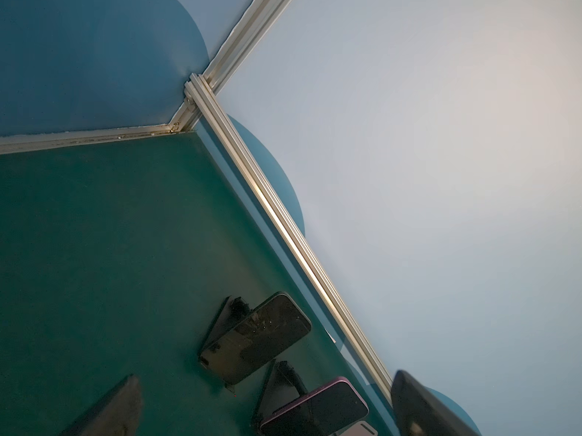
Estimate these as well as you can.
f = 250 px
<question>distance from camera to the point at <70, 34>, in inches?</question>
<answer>10.3 inches.</answer>
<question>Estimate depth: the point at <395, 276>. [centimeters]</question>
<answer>52.8 centimeters, roughly.</answer>
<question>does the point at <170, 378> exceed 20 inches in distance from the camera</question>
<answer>nope</answer>
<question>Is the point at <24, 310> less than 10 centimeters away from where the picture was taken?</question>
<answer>nope</answer>
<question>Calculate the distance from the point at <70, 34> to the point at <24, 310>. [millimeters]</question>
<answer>About 273 millimeters.</answer>
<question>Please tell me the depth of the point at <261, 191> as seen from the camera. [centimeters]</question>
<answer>The point at <261, 191> sits about 52.3 centimeters away.</answer>
